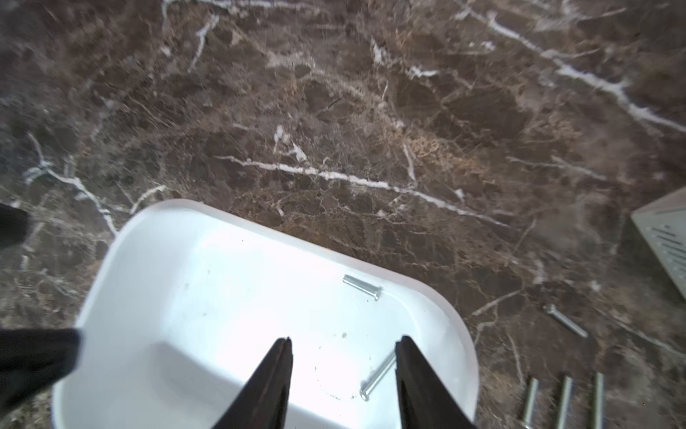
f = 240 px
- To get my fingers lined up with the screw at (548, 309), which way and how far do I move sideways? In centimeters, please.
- Right 16.8 centimeters.
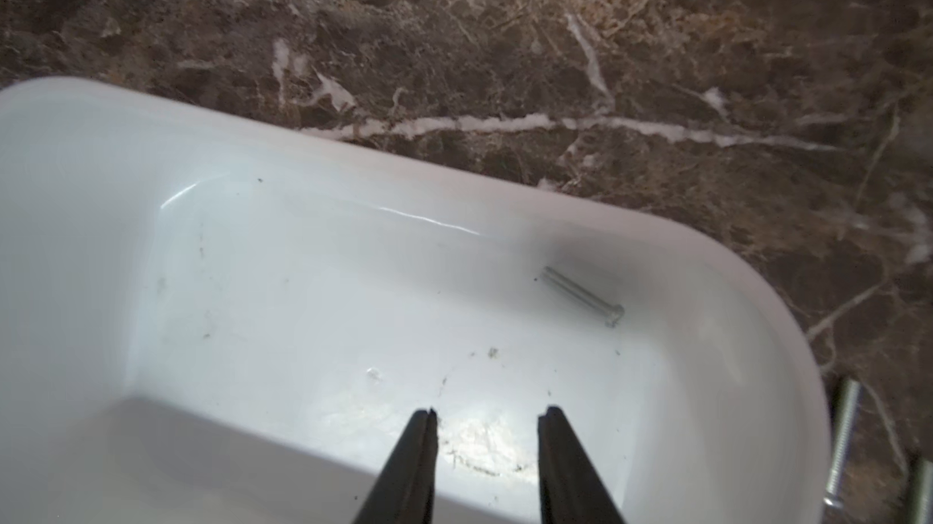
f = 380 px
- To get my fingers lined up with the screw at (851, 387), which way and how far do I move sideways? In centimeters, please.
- Right 13.5 centimeters.
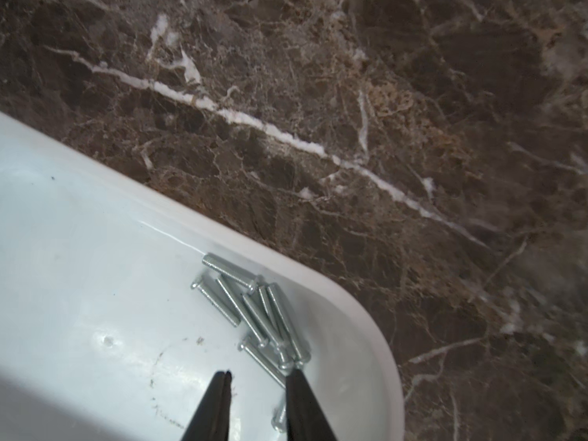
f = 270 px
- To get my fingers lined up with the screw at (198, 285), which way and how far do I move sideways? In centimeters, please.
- Left 3.2 centimeters.
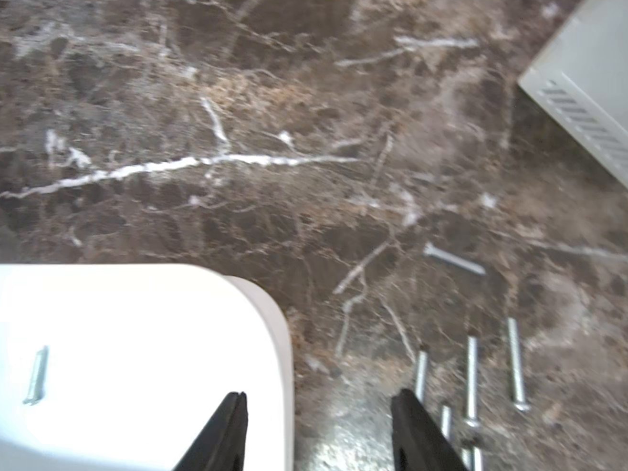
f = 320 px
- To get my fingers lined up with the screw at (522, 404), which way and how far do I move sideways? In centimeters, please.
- Right 10.7 centimeters.
